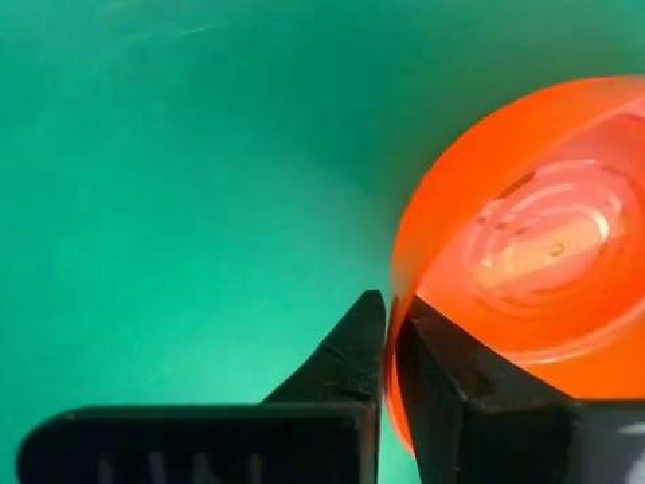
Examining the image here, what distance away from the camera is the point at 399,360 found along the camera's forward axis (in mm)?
94

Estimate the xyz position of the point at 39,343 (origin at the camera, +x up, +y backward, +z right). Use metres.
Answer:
(-0.041, -0.185, -0.115)

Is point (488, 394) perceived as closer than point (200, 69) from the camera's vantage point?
Yes

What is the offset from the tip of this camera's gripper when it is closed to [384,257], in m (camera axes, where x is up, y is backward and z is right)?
(0.014, -0.034, 0.003)

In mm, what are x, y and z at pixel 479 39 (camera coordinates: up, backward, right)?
(49, -105, 38)

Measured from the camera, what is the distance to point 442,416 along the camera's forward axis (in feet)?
0.23

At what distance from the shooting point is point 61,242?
15.6 cm

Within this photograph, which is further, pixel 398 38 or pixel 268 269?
pixel 268 269

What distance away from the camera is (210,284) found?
0.16 metres

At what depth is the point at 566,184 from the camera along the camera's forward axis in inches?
4.91

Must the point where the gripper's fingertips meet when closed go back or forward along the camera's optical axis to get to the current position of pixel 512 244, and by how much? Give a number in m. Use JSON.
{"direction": "forward", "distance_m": 0.025}

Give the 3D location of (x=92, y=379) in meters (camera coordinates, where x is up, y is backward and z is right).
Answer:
(-0.059, -0.194, -0.099)

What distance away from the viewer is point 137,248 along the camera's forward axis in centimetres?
15.3

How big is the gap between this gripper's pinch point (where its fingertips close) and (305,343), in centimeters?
6.7

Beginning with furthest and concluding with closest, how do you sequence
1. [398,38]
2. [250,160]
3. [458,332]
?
[250,160] > [398,38] > [458,332]

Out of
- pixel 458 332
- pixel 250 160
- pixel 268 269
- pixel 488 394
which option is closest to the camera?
pixel 488 394

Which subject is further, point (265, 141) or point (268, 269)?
point (268, 269)

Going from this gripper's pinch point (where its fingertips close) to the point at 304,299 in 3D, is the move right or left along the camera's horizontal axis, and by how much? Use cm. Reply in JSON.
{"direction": "left", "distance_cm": 2.4}

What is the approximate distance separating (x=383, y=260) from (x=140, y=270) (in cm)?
8.5

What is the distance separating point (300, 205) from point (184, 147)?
0.04 m

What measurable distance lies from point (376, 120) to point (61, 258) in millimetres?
120

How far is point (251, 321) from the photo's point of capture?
0.17 m

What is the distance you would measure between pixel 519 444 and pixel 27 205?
0.16m

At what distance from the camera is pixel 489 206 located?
0.13m

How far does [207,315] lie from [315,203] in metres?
0.06

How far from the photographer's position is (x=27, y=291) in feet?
0.56

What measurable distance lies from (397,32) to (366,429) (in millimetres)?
98
